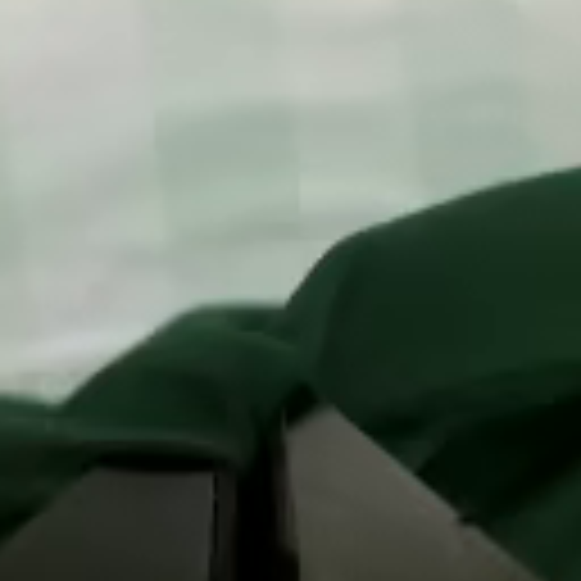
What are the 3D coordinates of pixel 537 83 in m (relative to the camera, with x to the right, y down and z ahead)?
(0.078, -0.065, 0.342)

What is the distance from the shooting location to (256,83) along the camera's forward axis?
30.8 centimetres

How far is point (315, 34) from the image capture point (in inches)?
12.40

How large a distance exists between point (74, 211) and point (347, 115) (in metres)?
0.085

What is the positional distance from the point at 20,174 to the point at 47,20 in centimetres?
4.2

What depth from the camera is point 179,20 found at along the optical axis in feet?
0.986

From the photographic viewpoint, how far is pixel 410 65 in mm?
326

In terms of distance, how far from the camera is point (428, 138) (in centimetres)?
32.7

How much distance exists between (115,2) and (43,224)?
0.212 feet

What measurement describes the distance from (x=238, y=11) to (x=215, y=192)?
5.3 cm

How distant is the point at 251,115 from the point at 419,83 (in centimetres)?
5.5

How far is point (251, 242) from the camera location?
0.307 m

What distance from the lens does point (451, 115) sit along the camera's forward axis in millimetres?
330

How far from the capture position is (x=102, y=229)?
0.292 metres

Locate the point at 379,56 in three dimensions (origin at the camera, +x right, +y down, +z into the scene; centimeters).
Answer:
(2.6, -7.0, 32.2)

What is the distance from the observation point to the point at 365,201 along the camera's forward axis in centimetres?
32.0

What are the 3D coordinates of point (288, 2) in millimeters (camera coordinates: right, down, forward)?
(-1, -83, 312)

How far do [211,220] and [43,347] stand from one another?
0.058 meters
